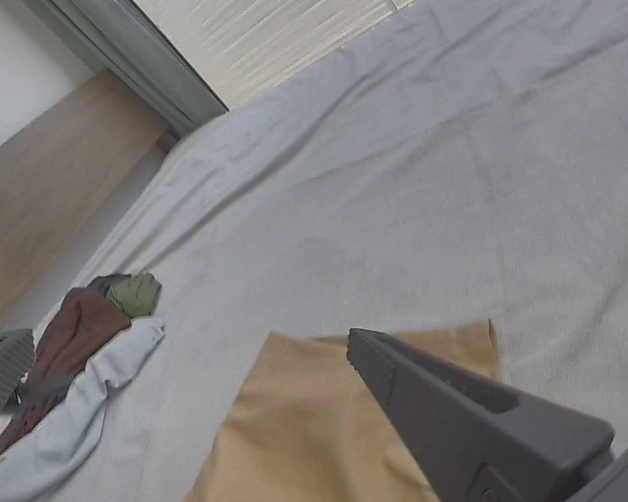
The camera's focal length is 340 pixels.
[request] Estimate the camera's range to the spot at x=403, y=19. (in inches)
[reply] Close to 30.6 in.
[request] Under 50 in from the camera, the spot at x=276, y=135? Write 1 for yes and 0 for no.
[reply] 1
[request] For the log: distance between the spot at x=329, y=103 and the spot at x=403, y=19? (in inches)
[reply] Somewhere around 13.8 in.
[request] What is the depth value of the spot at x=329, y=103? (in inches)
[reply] I'd estimate 27.8 in.
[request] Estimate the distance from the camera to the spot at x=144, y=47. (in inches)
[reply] The camera is 39.9 in from the spot at x=144, y=47.
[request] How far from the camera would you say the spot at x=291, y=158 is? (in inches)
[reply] The depth is 24.9 in.
